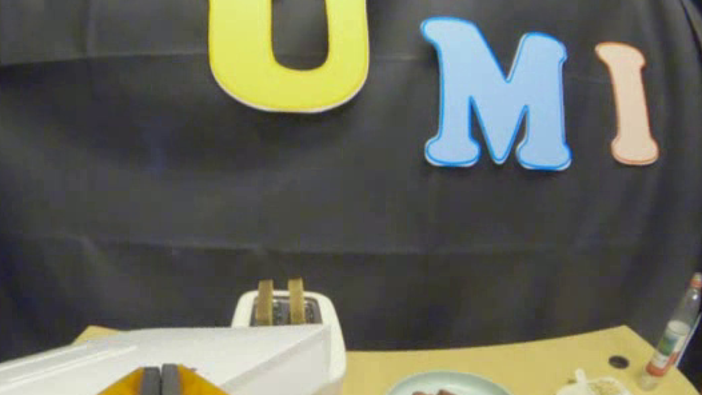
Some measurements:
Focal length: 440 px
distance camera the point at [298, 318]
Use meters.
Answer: 0.505
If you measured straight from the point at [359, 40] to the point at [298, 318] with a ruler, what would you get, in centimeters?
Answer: 54.8
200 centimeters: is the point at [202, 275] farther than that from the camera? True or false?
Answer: False.
